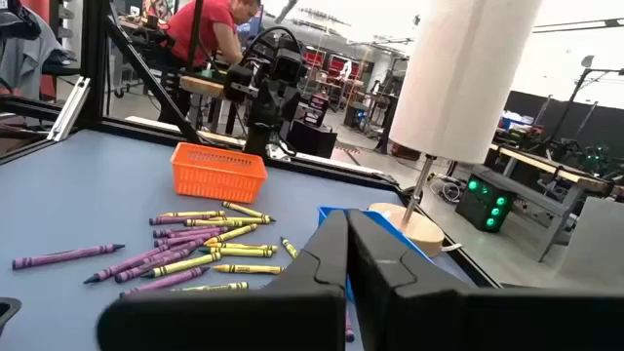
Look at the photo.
(1) How much further along its pointing direction must the tool tip go to reach the level of the purple crayon at (24,262)?
Solution: 0.145 metres
(2) How far left or right of the fingertips is the orange tray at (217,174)?
Solution: Left: 0.162 metres
(3) Say whether the yellow crayon at (228,268) is less than 0.18 metres from the pincer tips. (Y/N)
Solution: N
(4) Report the distance the orange tray lies ahead of the fingertips along the gripper's heading.
Solution: 0.394 metres
(5) lateral offset of the purple crayon at (24,262) from the gripper fingers?
Solution: Left: 0.271 metres
(6) in the cam frame, jaws up or down toward the purple crayon at (24,262)
Solution: Down
